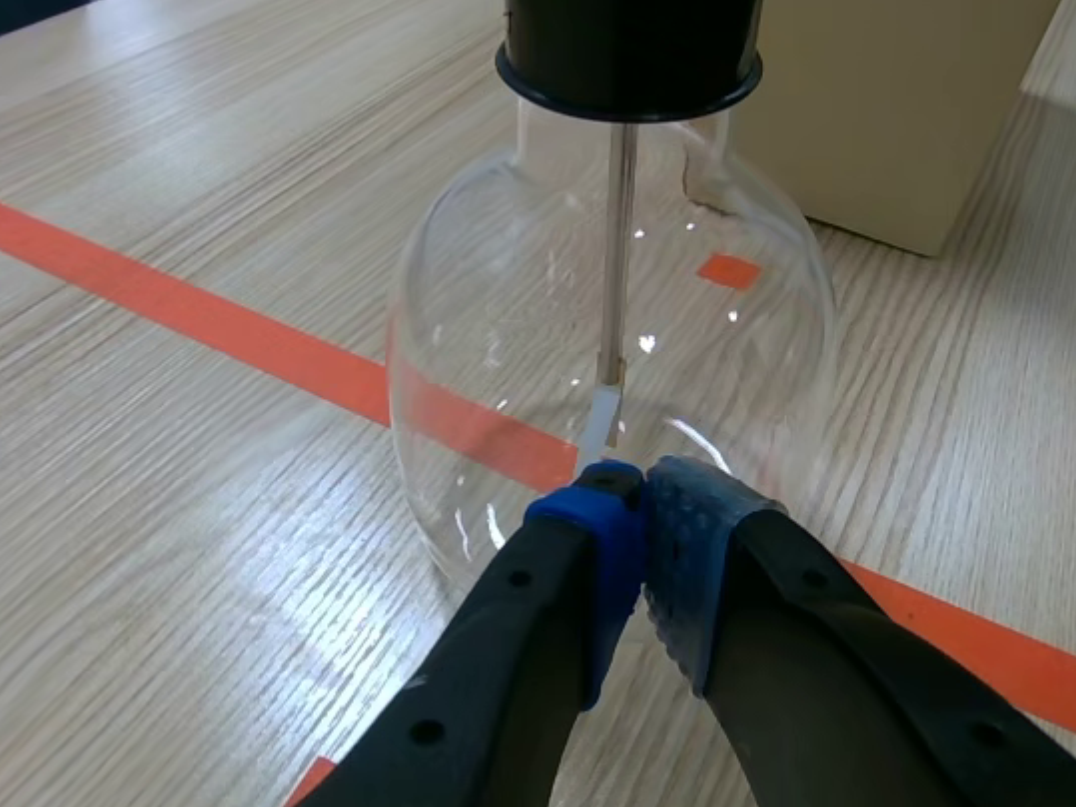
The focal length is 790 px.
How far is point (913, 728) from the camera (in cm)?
6.8
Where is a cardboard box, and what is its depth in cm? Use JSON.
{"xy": [893, 68], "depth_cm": 25.0}
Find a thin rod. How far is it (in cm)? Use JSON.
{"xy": [623, 146], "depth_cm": 11.2}
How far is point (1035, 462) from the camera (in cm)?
22.3
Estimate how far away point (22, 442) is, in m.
0.21
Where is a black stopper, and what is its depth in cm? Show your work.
Location: (605, 42)
Endpoints: (504, 44), (753, 44)
Apparent size = 753 - 504 = 249 px
Physical size ≈ 3.5 cm
Depth = focal length · physical size / apparent size = 790 · 3.5 / 249 = 11.1 cm
